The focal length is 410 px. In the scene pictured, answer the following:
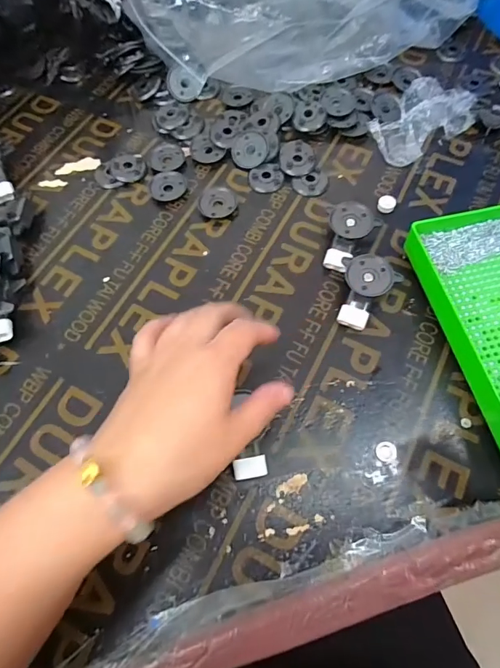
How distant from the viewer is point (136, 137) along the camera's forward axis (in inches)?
19.84

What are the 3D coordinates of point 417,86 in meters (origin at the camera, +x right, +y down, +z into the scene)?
(0.206, -0.305, 0.499)

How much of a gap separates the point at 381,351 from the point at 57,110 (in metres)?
0.51

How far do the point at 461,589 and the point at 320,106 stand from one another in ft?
3.39

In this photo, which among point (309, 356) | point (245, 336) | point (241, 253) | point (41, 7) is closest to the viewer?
point (245, 336)

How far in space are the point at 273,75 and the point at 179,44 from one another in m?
0.12

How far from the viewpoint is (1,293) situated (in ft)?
1.25

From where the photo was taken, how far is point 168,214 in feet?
1.47

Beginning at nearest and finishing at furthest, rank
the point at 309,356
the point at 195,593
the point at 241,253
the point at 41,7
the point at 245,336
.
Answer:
1. the point at 245,336
2. the point at 195,593
3. the point at 309,356
4. the point at 241,253
5. the point at 41,7

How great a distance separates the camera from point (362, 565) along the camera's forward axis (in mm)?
297

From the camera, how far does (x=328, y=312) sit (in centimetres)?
39.0

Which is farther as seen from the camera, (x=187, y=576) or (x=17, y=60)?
(x=17, y=60)

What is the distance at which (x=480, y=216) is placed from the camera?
40.2cm

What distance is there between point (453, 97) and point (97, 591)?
61.2 centimetres

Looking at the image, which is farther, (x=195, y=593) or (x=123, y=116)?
(x=123, y=116)

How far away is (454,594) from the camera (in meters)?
0.92

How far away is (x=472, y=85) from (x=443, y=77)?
0.04 metres

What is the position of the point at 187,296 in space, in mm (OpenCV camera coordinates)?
(-62, -37, 403)

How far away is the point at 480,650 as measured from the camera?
0.86 meters

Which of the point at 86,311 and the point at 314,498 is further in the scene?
the point at 86,311

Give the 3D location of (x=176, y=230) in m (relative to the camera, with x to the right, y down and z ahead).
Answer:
(-0.078, -0.111, 0.436)

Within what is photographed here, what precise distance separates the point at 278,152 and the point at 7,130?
339 mm

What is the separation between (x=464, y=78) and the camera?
0.52 metres
